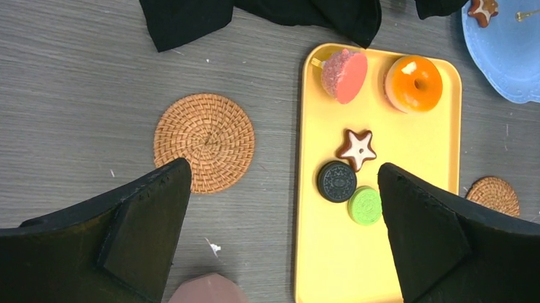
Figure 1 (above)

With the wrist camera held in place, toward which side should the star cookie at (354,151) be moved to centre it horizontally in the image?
Left
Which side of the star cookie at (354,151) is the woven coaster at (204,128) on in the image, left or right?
Left
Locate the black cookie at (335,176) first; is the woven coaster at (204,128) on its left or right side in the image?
Left
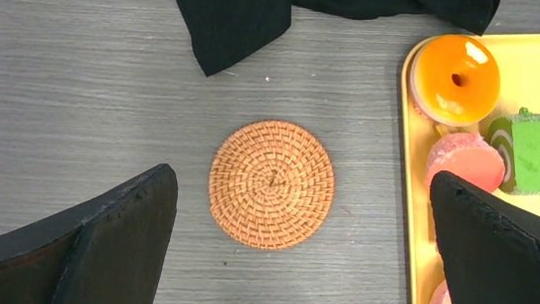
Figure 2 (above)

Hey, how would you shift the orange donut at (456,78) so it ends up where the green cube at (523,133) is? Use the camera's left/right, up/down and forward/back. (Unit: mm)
Right: 37 mm / down: 41 mm / back: 29 mm
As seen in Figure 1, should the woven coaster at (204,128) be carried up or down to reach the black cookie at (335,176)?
Down
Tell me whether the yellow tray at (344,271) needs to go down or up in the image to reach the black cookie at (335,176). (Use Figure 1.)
Up
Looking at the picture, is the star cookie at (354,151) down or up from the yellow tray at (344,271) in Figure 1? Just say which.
Up
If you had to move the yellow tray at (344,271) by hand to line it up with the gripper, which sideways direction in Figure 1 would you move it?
Left
